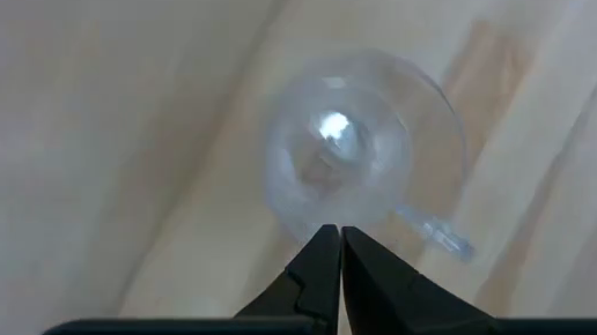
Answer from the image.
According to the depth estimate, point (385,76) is 208 mm from the camera.
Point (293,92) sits 202 mm from the camera.
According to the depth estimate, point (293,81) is 202 mm from the camera.
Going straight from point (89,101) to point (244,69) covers 79 mm.
